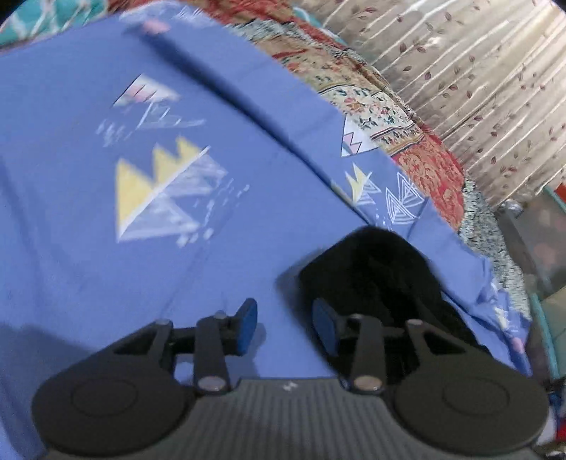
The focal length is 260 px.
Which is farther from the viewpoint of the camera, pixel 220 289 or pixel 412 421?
pixel 220 289

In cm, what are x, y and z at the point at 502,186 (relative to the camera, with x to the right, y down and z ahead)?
(117.4, -31.3, 107.9)

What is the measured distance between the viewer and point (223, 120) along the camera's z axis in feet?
0.867

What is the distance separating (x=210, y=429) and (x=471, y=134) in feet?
4.682

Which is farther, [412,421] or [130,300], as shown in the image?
[130,300]

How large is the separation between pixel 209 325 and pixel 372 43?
124.6 cm

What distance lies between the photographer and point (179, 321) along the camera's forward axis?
13.8cm

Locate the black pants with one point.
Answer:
(374, 280)

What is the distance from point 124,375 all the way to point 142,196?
13.9 centimetres

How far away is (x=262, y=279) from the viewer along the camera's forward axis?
0.188 metres

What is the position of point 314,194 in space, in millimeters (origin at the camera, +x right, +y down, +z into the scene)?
(27, -53, 282)

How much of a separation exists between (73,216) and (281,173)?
19.9 centimetres

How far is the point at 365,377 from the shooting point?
0.198 ft

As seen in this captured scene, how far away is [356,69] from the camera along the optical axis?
0.430 meters

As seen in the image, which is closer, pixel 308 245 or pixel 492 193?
pixel 308 245

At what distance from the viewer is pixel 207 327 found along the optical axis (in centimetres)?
8.9

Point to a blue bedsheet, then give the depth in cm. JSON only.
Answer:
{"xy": [88, 283], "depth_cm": 11.4}

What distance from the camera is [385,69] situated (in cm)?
93.6

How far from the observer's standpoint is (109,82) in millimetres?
202
